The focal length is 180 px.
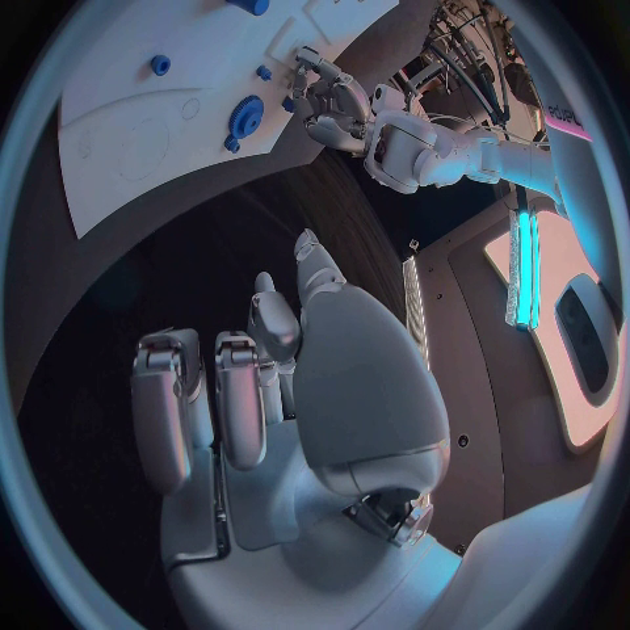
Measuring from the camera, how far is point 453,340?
1.326m

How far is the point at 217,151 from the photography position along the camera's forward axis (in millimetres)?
212

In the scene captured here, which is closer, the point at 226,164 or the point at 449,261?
the point at 226,164

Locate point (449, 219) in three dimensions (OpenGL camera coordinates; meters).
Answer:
(2.124, 1.157, -2.061)

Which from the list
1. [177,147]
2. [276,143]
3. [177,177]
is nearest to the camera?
[177,147]

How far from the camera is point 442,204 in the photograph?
2.003 metres

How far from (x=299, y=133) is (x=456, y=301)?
196.0 cm

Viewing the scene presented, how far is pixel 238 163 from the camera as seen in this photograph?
0.960 feet

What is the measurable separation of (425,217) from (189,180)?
118.09 inches

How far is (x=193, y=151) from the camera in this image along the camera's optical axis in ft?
0.561

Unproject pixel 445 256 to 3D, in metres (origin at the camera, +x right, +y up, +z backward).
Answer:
(1.851, 0.635, -1.959)

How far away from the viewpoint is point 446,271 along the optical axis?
1.819m

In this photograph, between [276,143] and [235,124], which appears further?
[276,143]

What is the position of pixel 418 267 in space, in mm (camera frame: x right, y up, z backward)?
(1619, 571, -2340)

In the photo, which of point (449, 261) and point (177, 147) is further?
point (449, 261)

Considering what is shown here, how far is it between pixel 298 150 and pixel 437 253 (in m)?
2.514

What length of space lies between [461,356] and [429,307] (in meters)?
0.681

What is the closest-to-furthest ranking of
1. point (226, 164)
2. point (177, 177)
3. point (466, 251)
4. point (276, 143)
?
point (177, 177) < point (226, 164) < point (276, 143) < point (466, 251)

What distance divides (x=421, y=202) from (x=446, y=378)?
2084 mm

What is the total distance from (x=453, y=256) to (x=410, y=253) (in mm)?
838

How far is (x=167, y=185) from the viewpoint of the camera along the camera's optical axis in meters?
0.176

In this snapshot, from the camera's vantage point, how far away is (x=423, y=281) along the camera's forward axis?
2.086 metres

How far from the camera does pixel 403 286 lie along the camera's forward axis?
237.3 cm
